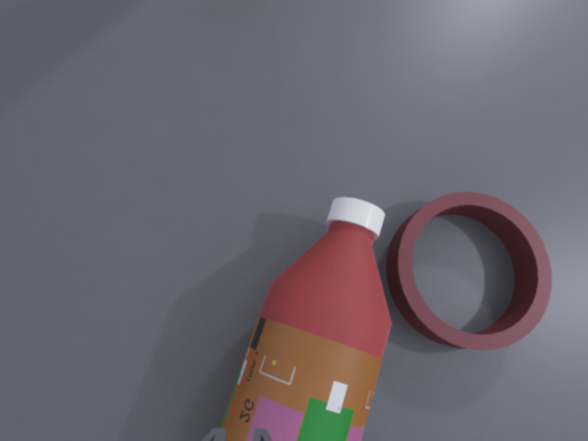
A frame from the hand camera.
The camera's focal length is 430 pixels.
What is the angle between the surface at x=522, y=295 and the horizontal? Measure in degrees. 90°.
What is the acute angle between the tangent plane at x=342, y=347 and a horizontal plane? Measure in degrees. 10°.
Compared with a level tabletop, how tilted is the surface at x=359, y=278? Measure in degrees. 33°.
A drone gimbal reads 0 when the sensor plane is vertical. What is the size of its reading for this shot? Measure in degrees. 76°.
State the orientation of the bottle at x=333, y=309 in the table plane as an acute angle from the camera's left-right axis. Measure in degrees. 72°.
